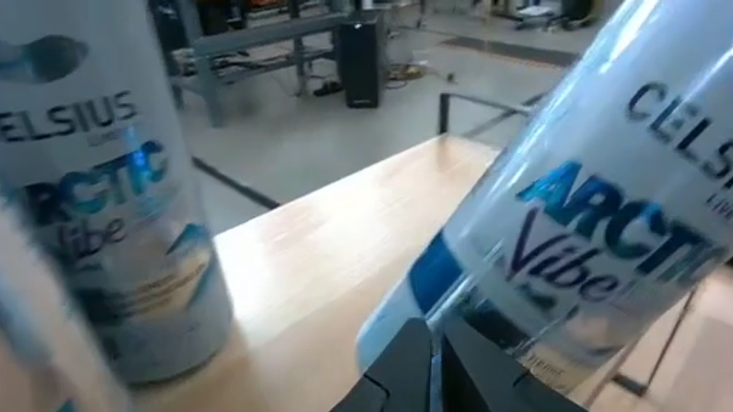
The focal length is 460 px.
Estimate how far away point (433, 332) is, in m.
0.10
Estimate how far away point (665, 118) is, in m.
0.09
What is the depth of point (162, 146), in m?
0.14
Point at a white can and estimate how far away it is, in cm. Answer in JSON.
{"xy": [53, 62], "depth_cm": 10.9}
